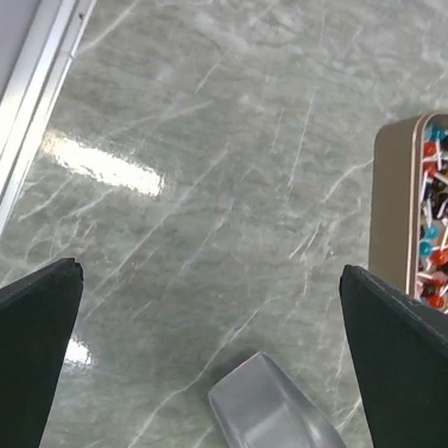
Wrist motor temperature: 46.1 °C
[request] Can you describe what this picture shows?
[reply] Between two dark gripper fingers is a grey marble-patterned surface with a grey object at the bottom, an open container of small colourful-headed items at the right, and a pale metallic-looking edge at the top left.
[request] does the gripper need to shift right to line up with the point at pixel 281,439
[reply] Yes
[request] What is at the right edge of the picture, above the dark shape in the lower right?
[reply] An open container of small colourful-headed items
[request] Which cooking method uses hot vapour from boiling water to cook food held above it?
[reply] Steaming
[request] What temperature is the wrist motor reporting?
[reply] The wrist motor is reporting 46.1 °C.
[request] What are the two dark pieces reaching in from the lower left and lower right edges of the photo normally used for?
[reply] They are gripper fingers, used for grasping and holding objects.
